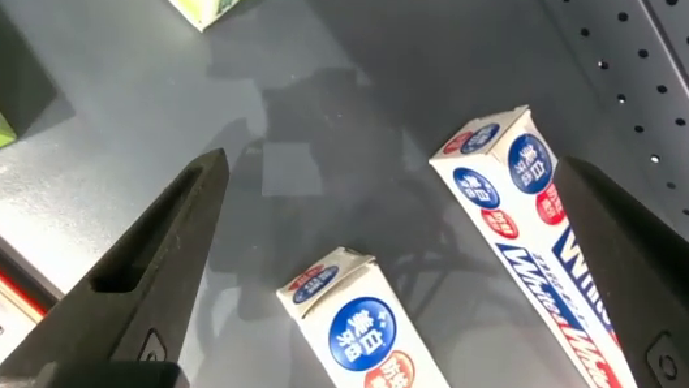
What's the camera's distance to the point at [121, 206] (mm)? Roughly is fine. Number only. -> 176
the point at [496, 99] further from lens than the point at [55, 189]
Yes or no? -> yes
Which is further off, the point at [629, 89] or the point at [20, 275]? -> point at [629, 89]
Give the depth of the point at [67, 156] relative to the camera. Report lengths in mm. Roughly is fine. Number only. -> 169
